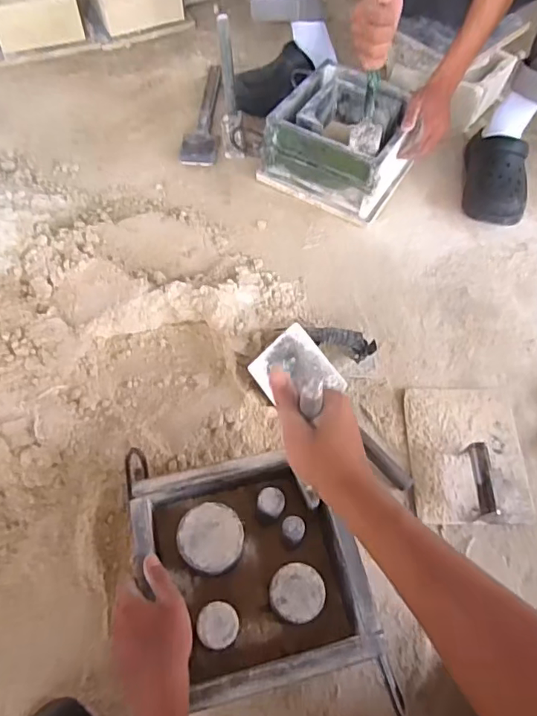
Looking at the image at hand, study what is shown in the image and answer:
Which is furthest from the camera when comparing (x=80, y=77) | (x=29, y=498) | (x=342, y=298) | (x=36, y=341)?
(x=80, y=77)

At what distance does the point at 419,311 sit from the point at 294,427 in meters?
0.524

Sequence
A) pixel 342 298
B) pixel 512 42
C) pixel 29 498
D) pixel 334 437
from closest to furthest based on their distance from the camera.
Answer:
pixel 334 437, pixel 29 498, pixel 342 298, pixel 512 42

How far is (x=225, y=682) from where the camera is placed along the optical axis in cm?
50.7

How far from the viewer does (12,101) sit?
1.156m

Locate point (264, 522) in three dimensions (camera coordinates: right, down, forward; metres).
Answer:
(-0.005, 0.212, 0.657)

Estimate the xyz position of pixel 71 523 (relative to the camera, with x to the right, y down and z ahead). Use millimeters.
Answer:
(-263, 221, 676)

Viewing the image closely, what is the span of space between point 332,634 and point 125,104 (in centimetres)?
111.2

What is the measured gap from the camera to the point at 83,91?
45.84 inches

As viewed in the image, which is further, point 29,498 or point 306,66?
point 306,66

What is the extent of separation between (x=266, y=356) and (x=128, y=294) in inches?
9.47

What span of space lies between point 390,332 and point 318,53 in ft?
2.049

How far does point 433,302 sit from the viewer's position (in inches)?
35.04

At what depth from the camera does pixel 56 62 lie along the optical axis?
3.968 ft

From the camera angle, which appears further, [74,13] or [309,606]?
[74,13]

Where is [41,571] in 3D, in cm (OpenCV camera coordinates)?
(-29.1, 27.3, 65.1)

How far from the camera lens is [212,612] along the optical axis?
0.536 m

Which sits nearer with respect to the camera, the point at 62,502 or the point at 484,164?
the point at 62,502

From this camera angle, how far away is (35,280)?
2.702 feet

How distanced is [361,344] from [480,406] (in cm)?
20.9

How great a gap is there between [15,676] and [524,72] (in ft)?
3.782

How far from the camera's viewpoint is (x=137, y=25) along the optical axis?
48.48 inches

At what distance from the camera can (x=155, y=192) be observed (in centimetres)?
100.9
